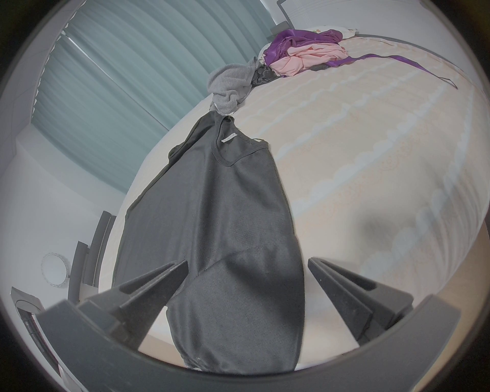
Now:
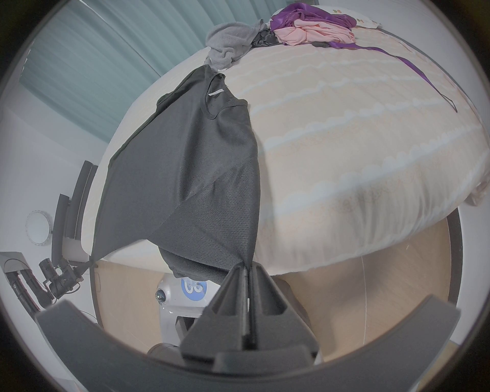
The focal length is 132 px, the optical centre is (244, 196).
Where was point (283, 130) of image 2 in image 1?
[329, 170]
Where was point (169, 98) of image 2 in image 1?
[180, 150]
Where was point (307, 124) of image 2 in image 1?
[355, 157]
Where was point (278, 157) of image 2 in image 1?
[337, 210]
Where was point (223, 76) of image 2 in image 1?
[231, 118]
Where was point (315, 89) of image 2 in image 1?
[342, 114]
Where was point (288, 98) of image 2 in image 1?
[317, 130]
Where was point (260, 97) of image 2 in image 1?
[284, 135]
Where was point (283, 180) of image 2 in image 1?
[353, 241]
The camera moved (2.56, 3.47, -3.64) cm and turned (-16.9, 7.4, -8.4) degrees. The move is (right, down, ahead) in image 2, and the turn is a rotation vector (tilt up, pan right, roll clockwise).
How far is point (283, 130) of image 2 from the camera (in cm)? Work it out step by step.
Same point in image 1: (329, 170)
Lens distortion: too large to triangulate
Estimated depth ~ 15.3 cm
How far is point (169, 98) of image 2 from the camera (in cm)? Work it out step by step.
Same point in image 1: (180, 150)
Lens distortion: too large to triangulate
Estimated depth ~ 31.6 cm
